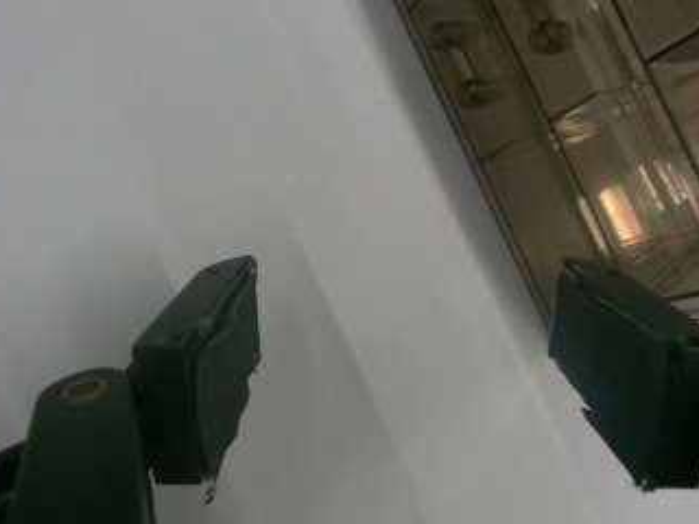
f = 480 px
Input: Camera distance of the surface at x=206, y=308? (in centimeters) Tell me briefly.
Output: From the lens, the surface at x=206, y=308 is about 7.6cm away.
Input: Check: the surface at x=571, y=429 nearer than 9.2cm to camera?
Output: No
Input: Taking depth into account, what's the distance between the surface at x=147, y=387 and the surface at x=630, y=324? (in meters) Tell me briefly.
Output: The vector from the surface at x=147, y=387 to the surface at x=630, y=324 has a length of 0.074m.
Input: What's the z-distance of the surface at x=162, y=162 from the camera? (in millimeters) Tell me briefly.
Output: In this image, the depth of the surface at x=162, y=162 is roughly 133mm.
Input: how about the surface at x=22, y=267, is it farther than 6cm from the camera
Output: Yes
